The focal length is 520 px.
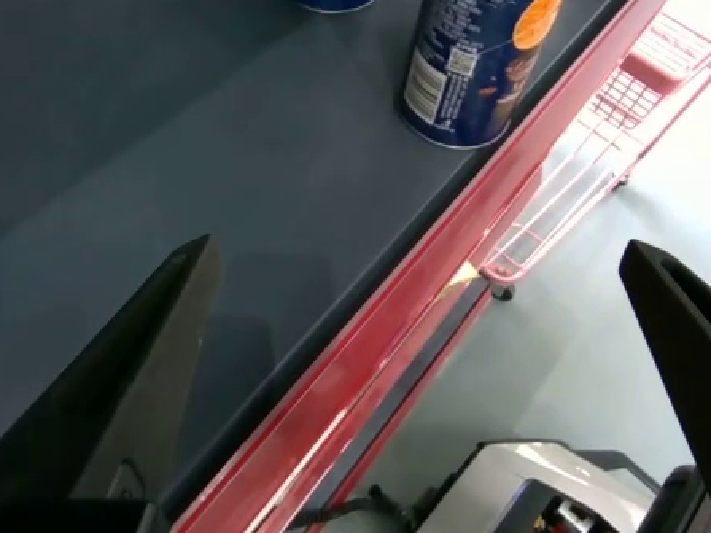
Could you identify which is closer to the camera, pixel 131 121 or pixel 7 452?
pixel 7 452

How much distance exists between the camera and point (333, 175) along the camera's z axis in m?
0.27

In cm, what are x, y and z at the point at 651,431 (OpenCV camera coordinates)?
(68.2, 38.1, 115.4)

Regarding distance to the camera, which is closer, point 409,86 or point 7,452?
point 7,452

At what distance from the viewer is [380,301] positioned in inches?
9.64

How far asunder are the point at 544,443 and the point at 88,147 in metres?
0.92

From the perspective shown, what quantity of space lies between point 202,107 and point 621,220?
1.40 metres

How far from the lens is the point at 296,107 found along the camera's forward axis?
0.956ft

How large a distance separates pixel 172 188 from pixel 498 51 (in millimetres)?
167

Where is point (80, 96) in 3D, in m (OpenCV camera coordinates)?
(-0.145, -0.090, 0.286)

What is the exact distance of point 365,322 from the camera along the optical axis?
0.789 ft

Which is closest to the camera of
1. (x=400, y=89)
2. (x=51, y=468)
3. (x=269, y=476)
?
(x=51, y=468)

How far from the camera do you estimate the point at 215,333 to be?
22.8 centimetres

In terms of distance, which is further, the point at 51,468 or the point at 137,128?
the point at 137,128

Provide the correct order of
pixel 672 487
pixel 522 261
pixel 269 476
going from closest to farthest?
pixel 269 476 < pixel 672 487 < pixel 522 261

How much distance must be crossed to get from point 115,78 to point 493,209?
0.22 meters

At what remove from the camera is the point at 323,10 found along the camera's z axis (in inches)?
12.96

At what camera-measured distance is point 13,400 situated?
0.21 meters

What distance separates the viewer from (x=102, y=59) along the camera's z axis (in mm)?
300

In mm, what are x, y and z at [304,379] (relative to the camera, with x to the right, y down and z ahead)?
(-21, 48, 221)

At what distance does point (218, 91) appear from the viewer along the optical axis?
294 millimetres

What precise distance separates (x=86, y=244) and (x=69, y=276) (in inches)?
0.67

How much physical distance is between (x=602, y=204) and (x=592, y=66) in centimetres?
121.8
